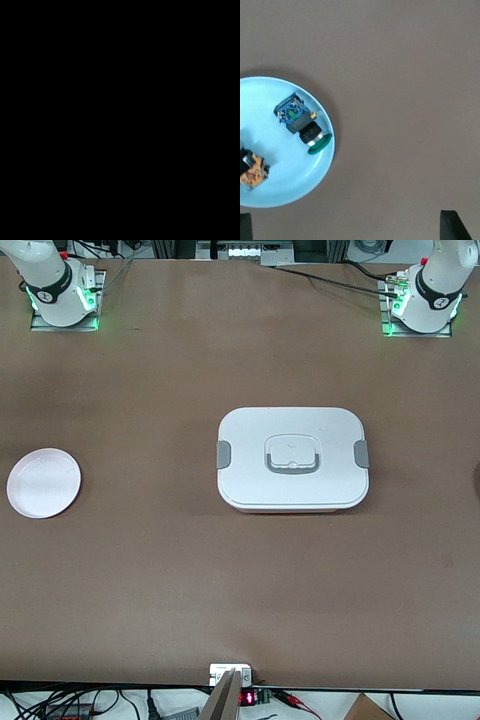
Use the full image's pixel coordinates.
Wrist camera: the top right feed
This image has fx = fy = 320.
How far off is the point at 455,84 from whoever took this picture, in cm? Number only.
45.7

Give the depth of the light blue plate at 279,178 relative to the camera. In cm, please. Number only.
46.3

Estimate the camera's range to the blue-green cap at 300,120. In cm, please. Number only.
40.7

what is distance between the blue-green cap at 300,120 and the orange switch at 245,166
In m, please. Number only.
0.094

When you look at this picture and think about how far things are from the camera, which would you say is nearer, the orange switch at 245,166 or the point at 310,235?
orange switch at 245,166

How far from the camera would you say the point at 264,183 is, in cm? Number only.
46.2

